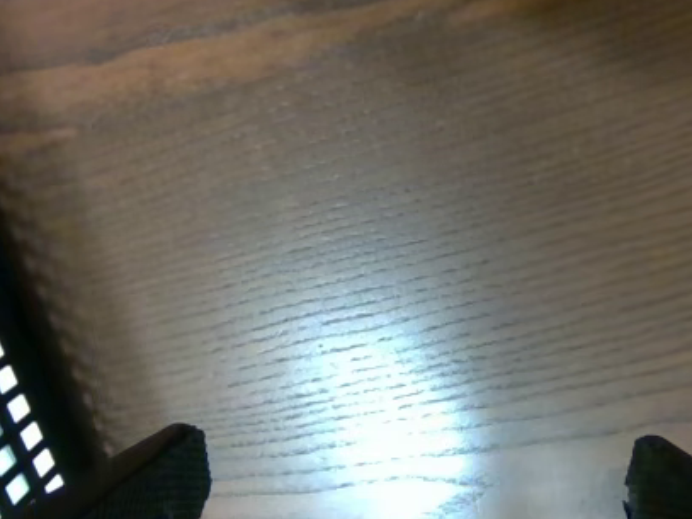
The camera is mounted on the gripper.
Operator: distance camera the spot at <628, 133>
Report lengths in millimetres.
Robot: 176 millimetres.
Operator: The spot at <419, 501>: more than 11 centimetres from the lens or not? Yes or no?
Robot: yes
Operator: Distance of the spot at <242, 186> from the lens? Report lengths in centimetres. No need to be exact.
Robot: I'd say 21 centimetres.
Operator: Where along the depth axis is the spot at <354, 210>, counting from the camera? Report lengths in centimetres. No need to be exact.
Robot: It's 20 centimetres away.
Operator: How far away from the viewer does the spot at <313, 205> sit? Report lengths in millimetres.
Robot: Close to 203 millimetres.
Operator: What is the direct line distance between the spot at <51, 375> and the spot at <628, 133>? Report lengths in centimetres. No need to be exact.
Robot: It comes to 24 centimetres.
